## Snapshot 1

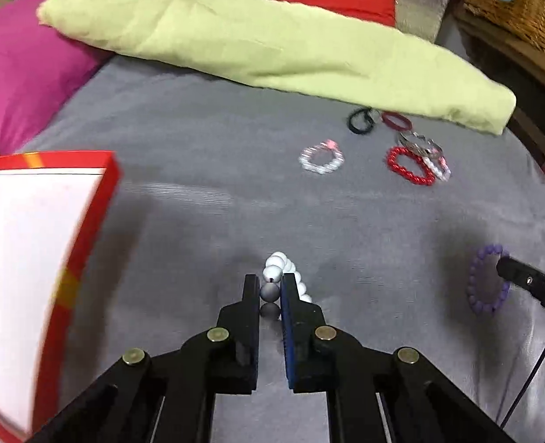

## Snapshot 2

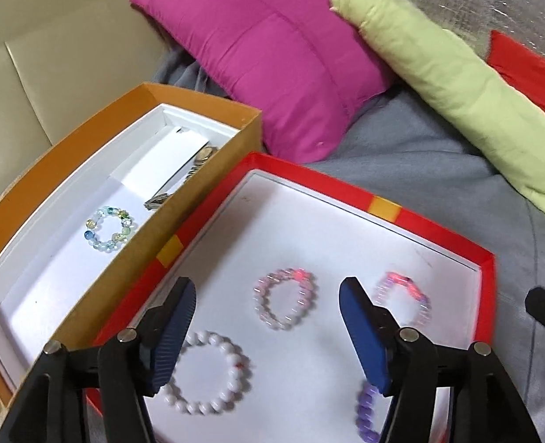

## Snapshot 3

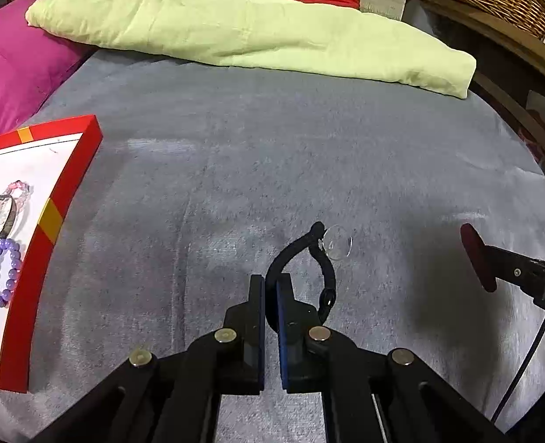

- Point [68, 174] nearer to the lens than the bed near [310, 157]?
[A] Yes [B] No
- [A]
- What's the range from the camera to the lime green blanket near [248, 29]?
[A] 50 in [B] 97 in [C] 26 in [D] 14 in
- [D]
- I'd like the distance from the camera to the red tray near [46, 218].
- 6 in
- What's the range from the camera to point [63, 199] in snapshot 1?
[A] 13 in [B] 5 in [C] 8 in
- [C]
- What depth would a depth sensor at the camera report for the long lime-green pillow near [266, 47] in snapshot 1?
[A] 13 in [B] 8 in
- [A]
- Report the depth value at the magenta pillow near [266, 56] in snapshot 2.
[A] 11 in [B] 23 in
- [A]
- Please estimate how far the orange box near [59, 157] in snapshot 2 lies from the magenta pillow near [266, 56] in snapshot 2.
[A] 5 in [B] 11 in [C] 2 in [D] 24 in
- [B]
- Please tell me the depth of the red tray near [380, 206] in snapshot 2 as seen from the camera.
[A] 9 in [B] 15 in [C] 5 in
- [A]
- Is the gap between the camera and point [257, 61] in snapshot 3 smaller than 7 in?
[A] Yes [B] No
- [B]
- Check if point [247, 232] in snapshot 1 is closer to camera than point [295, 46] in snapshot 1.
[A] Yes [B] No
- [A]
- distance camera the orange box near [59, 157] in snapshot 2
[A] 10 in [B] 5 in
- [A]
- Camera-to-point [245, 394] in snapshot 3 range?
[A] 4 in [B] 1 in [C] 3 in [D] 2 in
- [C]
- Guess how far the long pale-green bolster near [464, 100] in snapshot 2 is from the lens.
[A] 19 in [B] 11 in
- [B]
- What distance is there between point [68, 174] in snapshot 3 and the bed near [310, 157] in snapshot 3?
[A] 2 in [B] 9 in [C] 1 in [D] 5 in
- [B]
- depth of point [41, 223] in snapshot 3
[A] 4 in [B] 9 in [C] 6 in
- [C]
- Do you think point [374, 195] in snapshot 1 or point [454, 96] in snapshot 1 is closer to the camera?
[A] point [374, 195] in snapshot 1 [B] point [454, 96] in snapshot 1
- [A]
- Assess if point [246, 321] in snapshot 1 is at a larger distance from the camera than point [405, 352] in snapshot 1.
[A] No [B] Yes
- [B]
